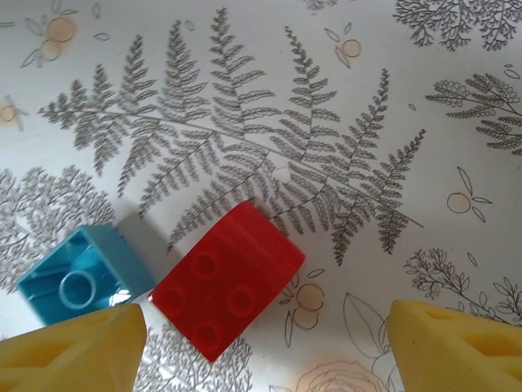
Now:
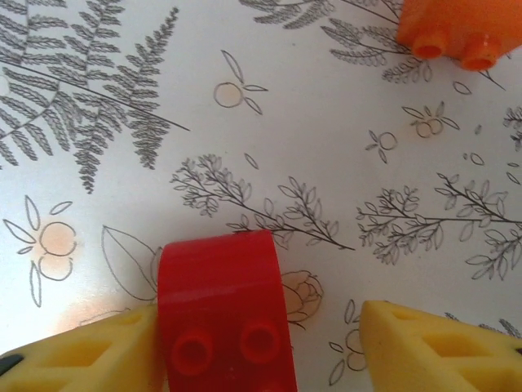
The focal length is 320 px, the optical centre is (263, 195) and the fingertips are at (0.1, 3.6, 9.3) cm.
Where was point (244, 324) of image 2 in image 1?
out of view
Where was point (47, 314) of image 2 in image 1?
[293, 355]
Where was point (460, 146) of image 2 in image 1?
out of view
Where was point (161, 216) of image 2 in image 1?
[392, 292]
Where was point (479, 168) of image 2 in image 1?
out of view
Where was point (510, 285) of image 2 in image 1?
out of view
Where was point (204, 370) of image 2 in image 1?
out of view
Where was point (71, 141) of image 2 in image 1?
[330, 223]
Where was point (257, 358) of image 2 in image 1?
out of view
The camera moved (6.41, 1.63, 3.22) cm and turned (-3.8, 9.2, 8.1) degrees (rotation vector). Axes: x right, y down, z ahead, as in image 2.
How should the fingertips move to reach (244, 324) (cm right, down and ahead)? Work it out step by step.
In image 1: out of view, so can't triangulate
Depth by eye ≈ 7.5 cm
Right of the camera = (x − centre x) × depth / focal length = (244 − 263) × 7.5 / 320 = -0.4 cm
Down from the camera = (y − centre y) × depth / focal length = (324 − 195) × 7.5 / 320 = 3.0 cm
From the fingertips = (right, down, depth) − fingertips = (-0.4, 3.0, 7.5) − (0.1, 3.6, 9.3) = (-0.5, -0.6, -1.8) cm
Between the fingers? maybe
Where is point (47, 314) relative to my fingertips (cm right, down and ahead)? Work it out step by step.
In image 1: (293, 355)
Lens distortion: small
Corrected for the turn = (293, 355) rotated by (3.8, -9.2, -8.1) degrees = (262, 326)
Disparity in x = 262 − 47 = 215 px
Pixels from centre = 262 − 263 = -1 px
Depth = (focal length × move right − pixels from centre × move ahead) / disparity = (320 × 6.41 − (-1) × 3.22) / 215 = (2051.2 − (-3.22)) / 215 = 2054.42 / 215 = 9.6 cm
Right of the camera = (x − centre x) × depth / focal length = (47 − 263) × 9.6 / 320 = -6.5 cm
Down from the camera = (y − centre y) × depth / focal length = (314 − 195) × 9.6 / 320 = 3.6 cm
From the fingertips = (right, down, depth) − fingertips = (-6.5, 3.6, 9.6) − (0.1, 3.6, 9.3) = (-6.6, 0.0, 0.3) cm
Between the fingers? no
